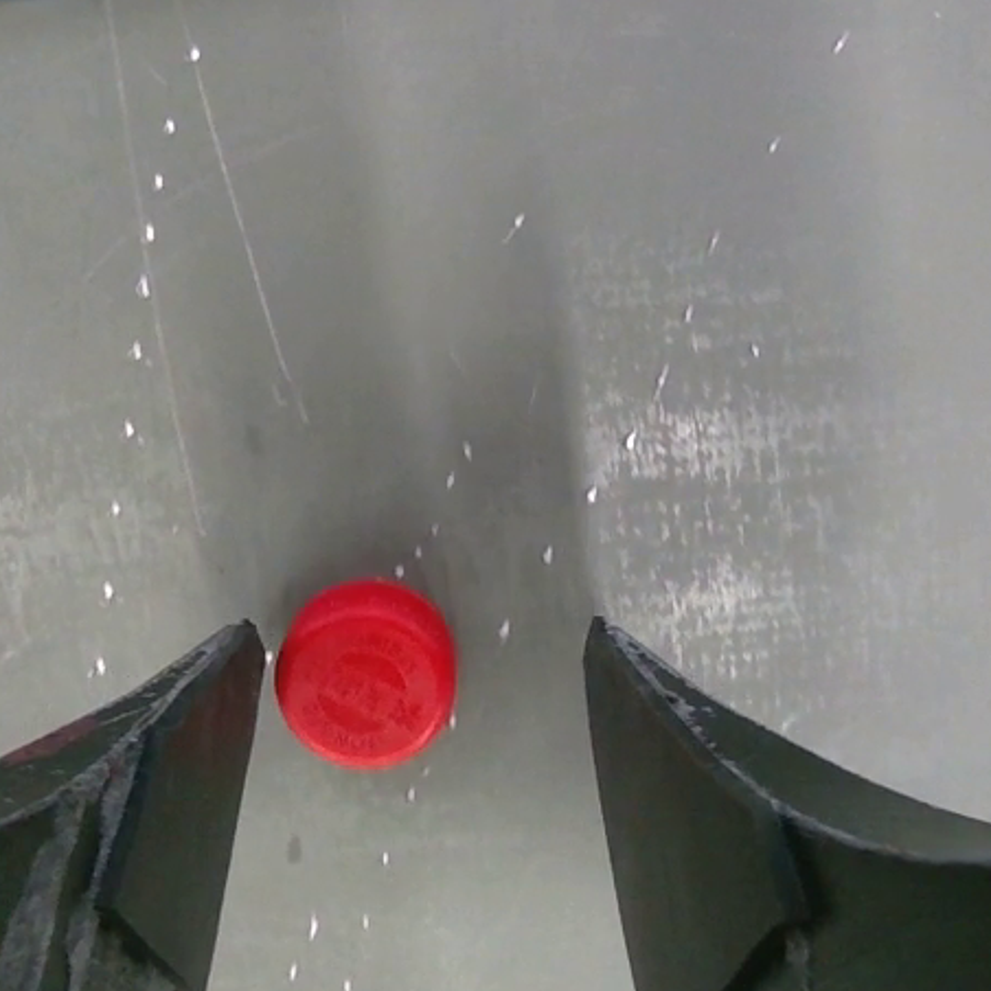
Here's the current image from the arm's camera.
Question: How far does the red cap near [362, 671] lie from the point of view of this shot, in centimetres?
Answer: I'd estimate 14.5 centimetres.

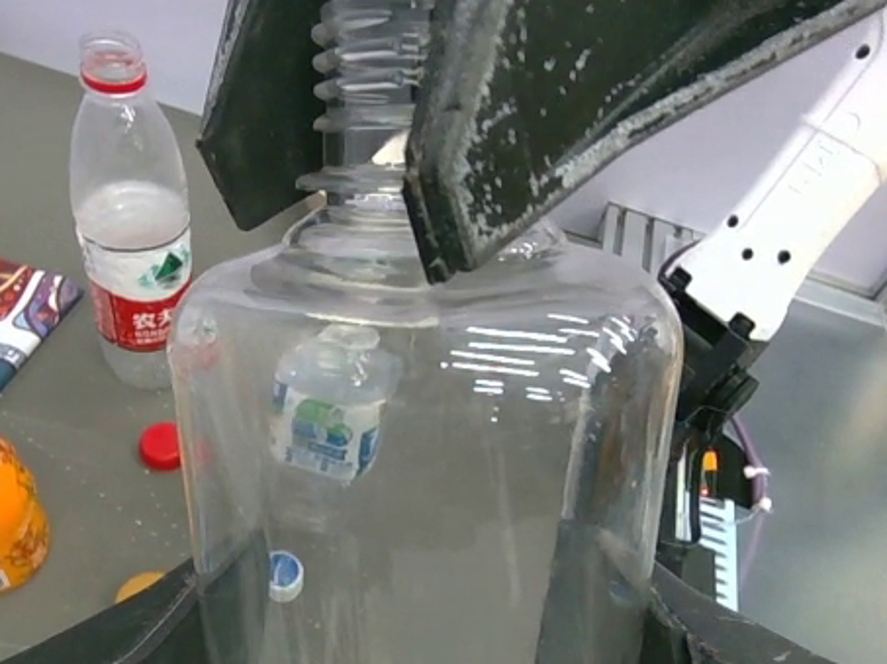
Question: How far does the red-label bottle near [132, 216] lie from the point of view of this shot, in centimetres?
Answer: I'd estimate 41.8 centimetres.

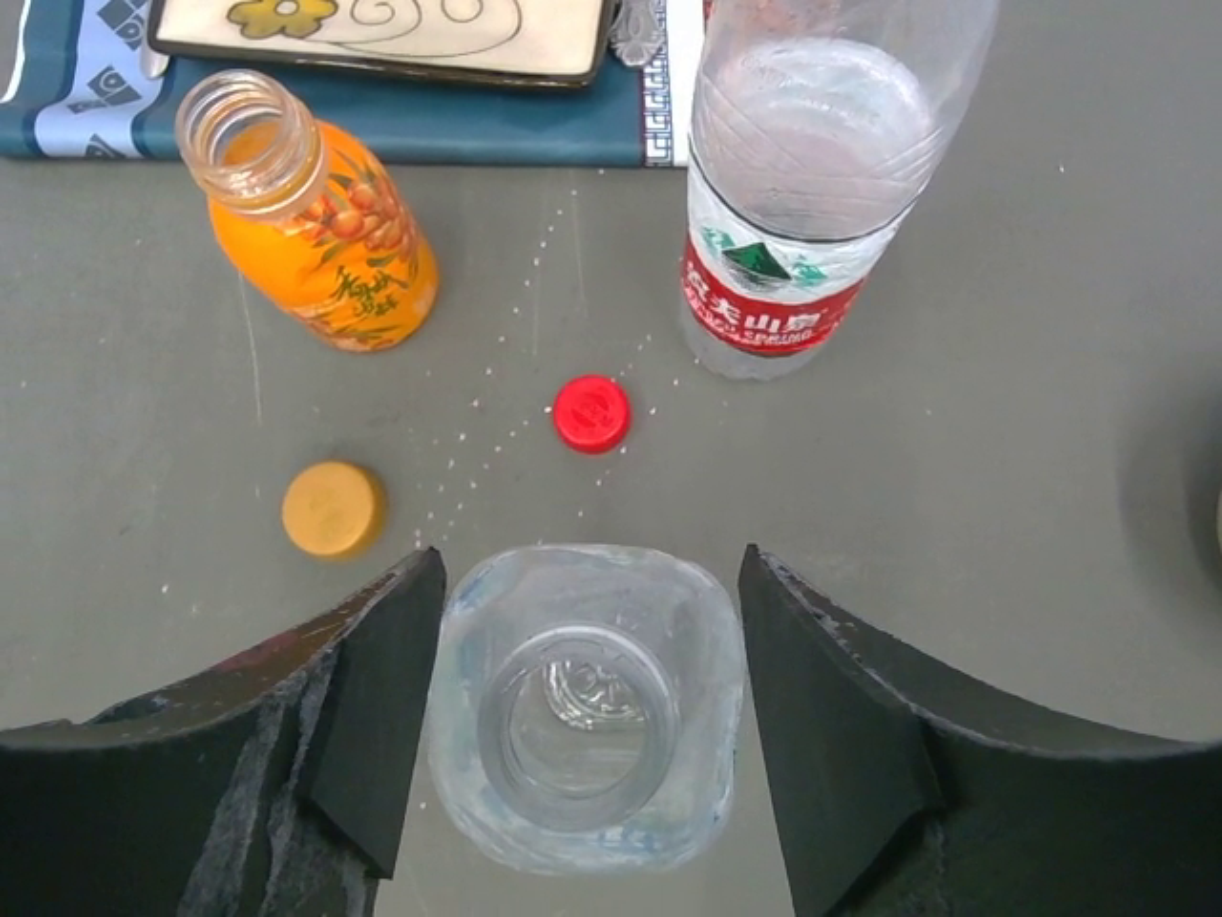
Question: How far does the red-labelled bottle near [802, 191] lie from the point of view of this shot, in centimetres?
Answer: I'd estimate 17.5 centimetres.

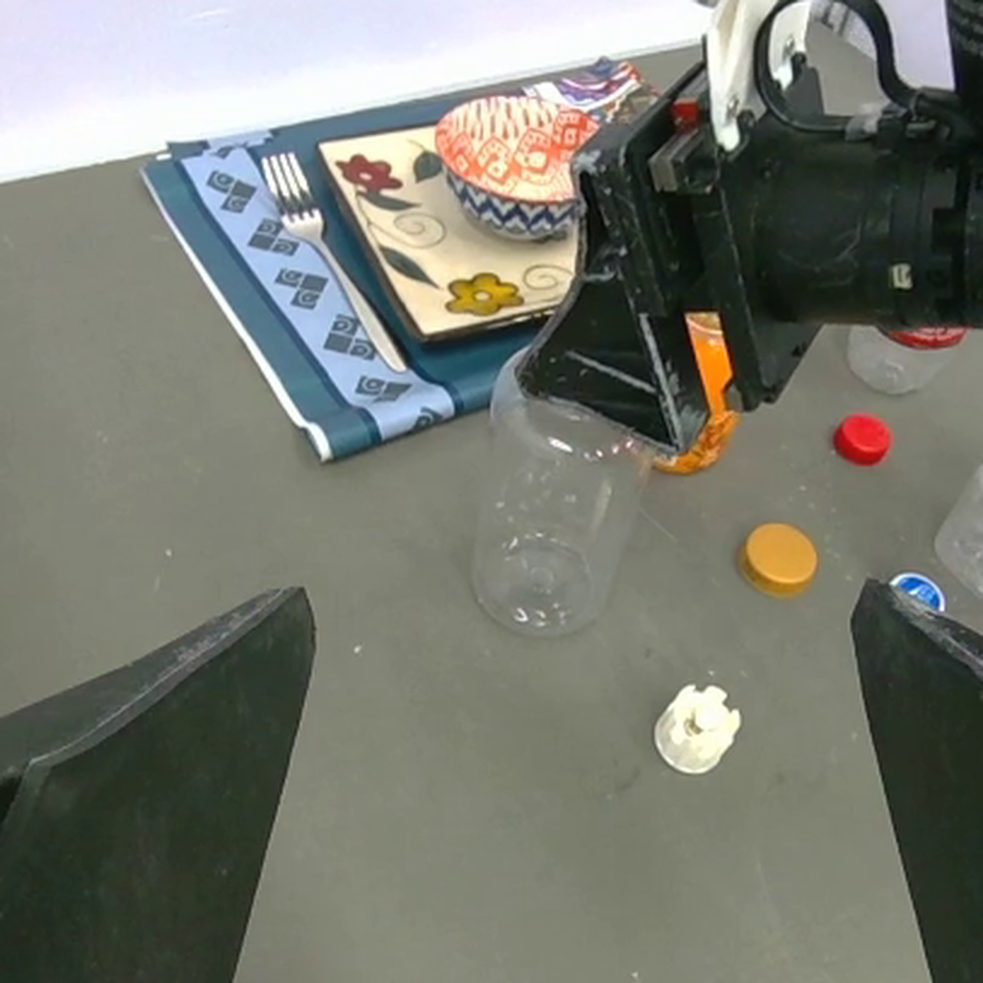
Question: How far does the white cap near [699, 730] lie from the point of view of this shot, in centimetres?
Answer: I'd estimate 41.5 centimetres.

